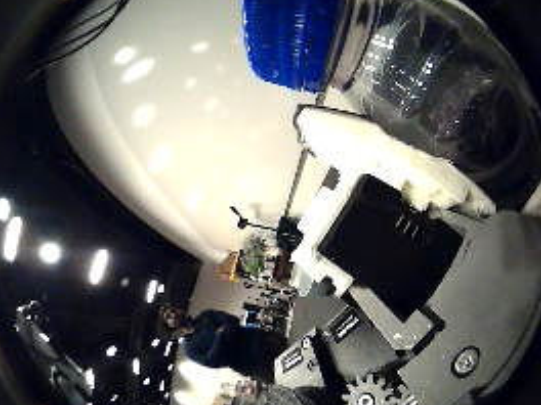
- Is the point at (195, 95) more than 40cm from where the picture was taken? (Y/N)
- Y.
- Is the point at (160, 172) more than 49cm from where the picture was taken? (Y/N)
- Y.
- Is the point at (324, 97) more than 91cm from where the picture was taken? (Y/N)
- N.
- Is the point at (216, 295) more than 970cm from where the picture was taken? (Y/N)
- N.
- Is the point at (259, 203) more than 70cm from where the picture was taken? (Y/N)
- Y.
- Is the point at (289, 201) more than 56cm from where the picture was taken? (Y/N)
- Y.
